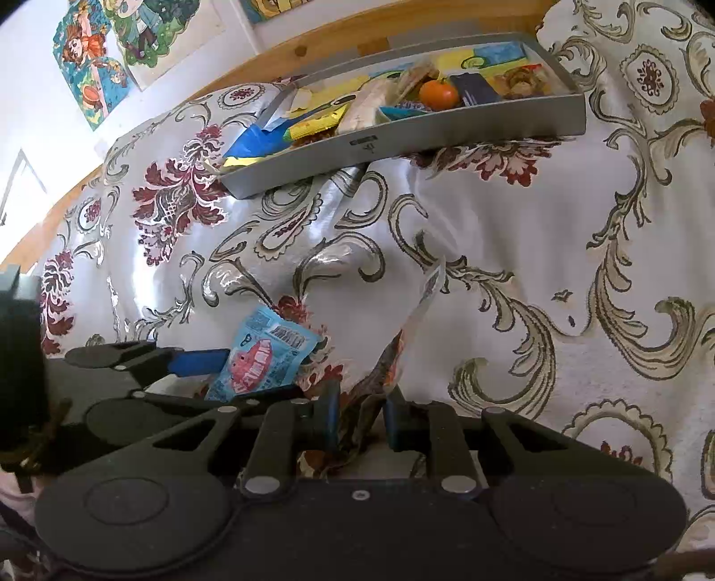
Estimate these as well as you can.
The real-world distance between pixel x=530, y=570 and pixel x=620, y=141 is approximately 0.25 m.
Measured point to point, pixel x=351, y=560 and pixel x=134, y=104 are 0.88 m apart.
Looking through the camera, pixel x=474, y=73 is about 0.29 m away.
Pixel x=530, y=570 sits 0.03 m from the camera.
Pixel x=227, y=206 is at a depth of 0.33 m.
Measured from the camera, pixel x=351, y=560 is 0.04 m away.
